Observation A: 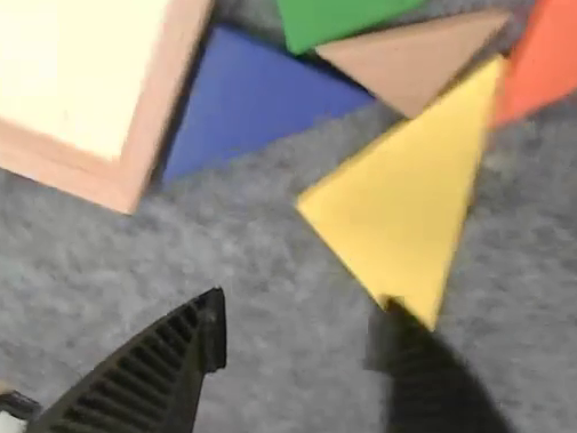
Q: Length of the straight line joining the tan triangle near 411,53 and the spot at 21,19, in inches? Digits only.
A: 4.1
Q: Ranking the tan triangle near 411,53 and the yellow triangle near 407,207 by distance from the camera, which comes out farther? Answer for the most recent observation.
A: yellow triangle
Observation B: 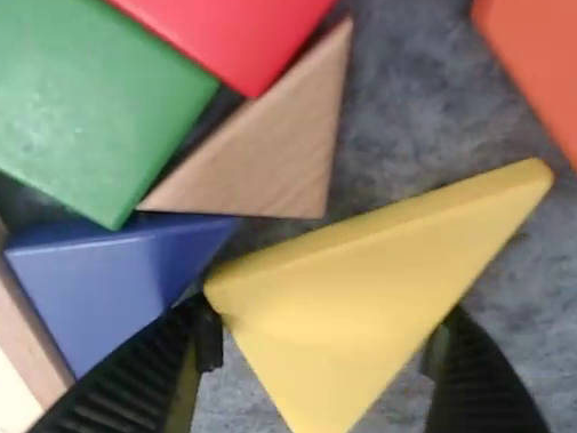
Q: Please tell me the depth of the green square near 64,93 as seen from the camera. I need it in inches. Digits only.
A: 3.4
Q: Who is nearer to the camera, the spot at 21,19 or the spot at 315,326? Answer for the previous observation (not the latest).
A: spot at 21,19
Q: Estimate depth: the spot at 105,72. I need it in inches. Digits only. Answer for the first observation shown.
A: 5.6
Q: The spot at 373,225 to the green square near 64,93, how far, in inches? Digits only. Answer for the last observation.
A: 2.4
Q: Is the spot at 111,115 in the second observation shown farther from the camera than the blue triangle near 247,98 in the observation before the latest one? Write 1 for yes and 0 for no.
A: 0
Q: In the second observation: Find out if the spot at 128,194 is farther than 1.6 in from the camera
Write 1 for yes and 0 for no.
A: 1
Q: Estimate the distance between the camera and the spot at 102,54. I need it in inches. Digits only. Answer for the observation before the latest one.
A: 5.5
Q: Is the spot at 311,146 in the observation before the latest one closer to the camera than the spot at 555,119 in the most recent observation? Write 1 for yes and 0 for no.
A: 0
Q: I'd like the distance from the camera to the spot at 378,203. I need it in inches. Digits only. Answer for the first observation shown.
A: 6.4
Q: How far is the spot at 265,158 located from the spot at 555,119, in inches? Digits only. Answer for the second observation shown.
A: 1.9
